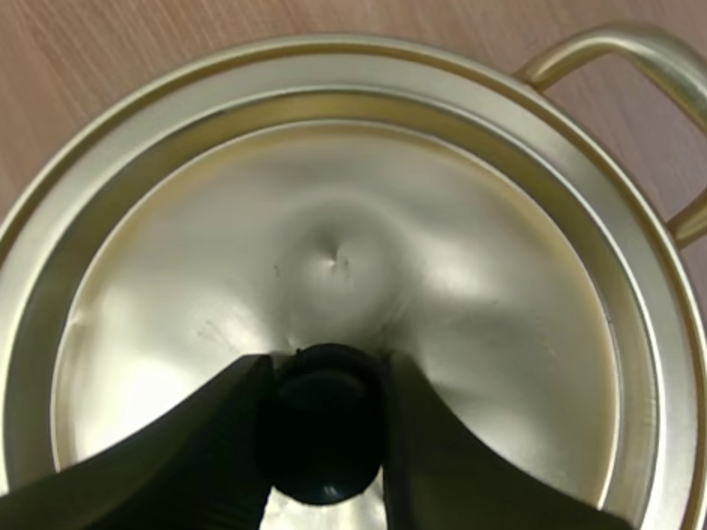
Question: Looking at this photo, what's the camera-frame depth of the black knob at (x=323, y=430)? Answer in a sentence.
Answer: The distance from the camera to the black knob at (x=323, y=430) is 11.6cm.

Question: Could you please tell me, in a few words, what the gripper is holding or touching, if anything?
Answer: A round black knob

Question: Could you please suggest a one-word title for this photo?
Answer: Cookware

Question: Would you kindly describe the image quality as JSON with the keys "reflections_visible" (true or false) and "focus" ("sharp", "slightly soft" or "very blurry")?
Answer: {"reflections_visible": true, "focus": "slightly soft"}

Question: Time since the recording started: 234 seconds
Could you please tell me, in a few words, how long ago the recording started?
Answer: 234 seconds ago

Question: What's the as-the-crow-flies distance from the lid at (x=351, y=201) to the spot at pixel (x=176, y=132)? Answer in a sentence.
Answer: The distance from the lid at (x=351, y=201) to the spot at pixel (x=176, y=132) is 4.3cm.

